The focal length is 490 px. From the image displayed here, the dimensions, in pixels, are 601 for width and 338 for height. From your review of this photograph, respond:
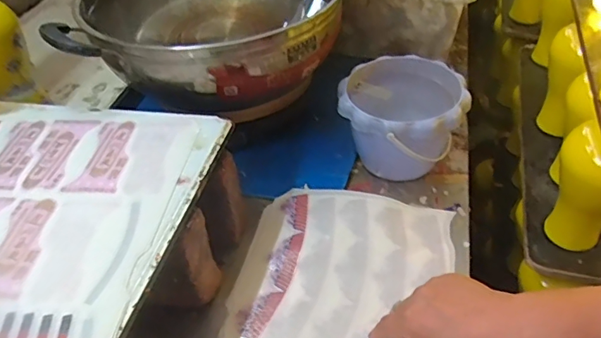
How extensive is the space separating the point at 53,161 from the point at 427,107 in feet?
1.518

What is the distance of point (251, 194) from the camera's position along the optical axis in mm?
667

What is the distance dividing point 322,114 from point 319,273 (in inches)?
12.57

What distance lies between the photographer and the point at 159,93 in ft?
2.052

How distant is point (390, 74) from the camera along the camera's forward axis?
68.6 cm

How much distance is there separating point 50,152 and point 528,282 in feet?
2.147

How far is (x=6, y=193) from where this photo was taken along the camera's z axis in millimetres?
506

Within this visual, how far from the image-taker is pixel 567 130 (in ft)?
2.731

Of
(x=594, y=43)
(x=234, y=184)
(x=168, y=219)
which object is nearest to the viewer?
(x=168, y=219)

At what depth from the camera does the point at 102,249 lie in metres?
0.432

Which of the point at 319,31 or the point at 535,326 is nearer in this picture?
the point at 535,326

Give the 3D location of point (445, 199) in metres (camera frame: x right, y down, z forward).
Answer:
(0.193, 0.042, 0.633)

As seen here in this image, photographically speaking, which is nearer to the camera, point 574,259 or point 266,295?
point 266,295

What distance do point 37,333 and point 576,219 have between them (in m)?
0.584

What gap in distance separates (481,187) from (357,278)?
0.832 metres

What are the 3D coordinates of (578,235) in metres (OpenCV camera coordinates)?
(0.361, 0.087, 0.601)

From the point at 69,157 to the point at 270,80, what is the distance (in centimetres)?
23.3

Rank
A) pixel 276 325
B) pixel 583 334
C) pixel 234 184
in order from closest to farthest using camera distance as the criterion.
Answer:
pixel 583 334 → pixel 276 325 → pixel 234 184

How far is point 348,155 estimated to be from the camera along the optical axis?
2.265ft

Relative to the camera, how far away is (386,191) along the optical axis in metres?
0.651

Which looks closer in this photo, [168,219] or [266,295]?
[168,219]

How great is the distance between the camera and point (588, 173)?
54.5cm

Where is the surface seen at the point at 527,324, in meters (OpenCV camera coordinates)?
(0.189, 0.129, 0.380)
